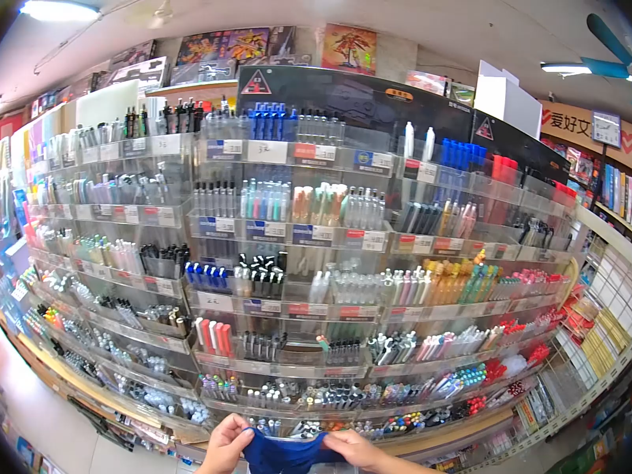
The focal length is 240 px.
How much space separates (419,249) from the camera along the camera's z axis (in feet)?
1.119

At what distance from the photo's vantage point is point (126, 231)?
13.15 inches

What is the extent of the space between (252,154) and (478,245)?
0.378 metres

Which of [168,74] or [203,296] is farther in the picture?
[168,74]

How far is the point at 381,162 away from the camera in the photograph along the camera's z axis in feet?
1.062

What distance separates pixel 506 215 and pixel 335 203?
38.1cm

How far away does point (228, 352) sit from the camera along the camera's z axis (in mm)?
348

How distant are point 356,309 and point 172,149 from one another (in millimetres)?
365

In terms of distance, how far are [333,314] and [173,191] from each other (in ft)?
0.996

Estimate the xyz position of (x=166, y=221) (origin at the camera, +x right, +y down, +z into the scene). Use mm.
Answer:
(-221, -23, 312)

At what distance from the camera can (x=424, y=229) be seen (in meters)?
0.333

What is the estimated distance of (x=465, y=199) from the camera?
36.1cm

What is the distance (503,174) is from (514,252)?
0.151 m

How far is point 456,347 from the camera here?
0.358 m

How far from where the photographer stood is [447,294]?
1.119ft

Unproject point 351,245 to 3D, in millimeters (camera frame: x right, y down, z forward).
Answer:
(49, 12, 334)

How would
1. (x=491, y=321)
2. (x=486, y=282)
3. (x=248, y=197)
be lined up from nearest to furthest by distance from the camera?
(x=248, y=197)
(x=486, y=282)
(x=491, y=321)

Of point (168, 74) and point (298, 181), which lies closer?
point (298, 181)

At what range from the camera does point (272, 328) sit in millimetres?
373

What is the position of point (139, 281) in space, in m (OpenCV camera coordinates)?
(-0.289, 0.073, 0.316)

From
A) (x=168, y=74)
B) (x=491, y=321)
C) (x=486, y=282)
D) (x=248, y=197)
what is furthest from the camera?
(x=168, y=74)

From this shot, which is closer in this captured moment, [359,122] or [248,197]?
[248,197]

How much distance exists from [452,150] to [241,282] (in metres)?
0.377
